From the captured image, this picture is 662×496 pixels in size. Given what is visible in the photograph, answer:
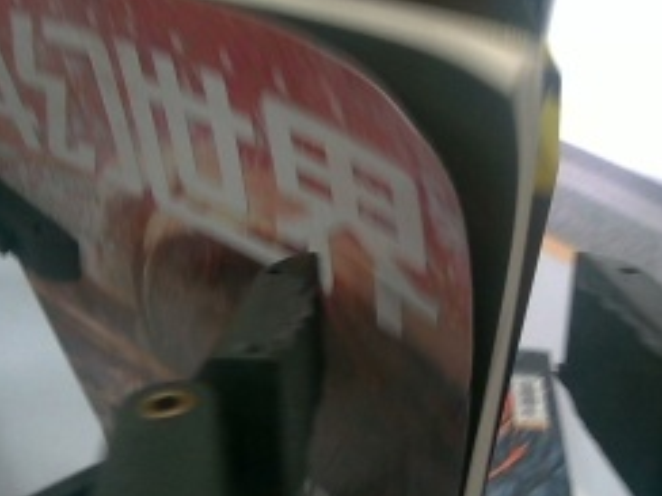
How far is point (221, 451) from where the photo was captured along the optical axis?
62mm

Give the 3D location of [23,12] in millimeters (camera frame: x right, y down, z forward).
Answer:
(-70, -54, 145)

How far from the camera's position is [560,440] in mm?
327

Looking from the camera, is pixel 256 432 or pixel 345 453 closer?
pixel 256 432

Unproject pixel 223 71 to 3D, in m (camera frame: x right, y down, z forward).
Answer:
(-0.020, -0.034, 0.117)

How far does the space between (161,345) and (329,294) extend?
9.4 cm

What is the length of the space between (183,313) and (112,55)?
74mm

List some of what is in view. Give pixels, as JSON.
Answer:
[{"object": "magazine", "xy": [267, 253]}]

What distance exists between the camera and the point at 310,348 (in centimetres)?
8.4

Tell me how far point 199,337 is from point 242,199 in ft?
0.203

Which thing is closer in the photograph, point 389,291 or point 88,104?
point 389,291

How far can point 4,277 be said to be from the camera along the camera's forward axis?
50.1 cm

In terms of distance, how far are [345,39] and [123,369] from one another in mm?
178

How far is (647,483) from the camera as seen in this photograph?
0.236ft

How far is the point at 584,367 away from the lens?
0.293ft

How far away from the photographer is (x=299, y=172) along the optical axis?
116 mm

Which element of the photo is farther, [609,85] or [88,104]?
[609,85]

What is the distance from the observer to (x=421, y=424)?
12.3cm
